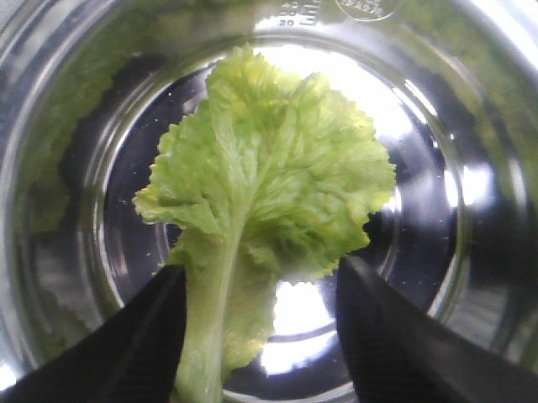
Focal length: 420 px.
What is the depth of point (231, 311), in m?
0.190
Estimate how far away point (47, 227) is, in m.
0.183
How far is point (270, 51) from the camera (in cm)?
23.0
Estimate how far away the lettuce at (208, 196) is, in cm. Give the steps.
True size ≈ 9.5 cm
Opposite edges: (159, 150), (298, 281)
Size in pixels = sqrt((298 - 159)^2 + (281 - 150)^2) = 191 px
Distance = focal length * true size / size in pixels = 420 * 9.5 / 191 = 20.9 cm
